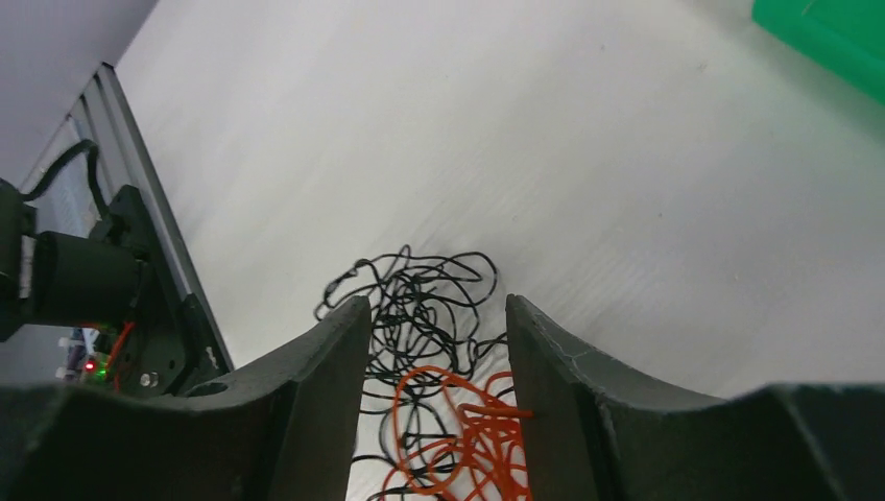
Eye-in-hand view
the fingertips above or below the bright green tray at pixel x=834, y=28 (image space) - Below.
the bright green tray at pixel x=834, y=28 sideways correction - 0.117 meters to the right.
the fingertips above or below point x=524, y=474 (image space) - Above.
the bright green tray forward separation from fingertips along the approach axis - 0.052 meters.
